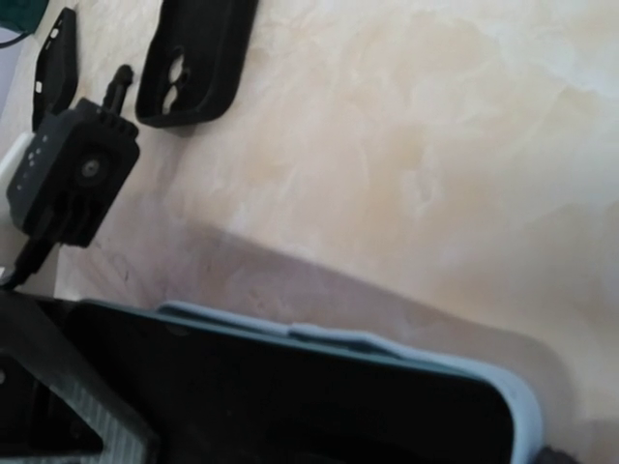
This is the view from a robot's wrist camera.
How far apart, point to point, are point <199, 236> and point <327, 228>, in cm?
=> 7.1 cm
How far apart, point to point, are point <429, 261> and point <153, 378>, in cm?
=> 8.5 cm
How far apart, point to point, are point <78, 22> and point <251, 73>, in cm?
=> 33.1 cm
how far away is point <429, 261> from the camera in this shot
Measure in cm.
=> 12.6 cm
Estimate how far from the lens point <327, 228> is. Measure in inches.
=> 6.1 in
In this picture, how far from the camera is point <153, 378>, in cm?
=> 13.7 cm
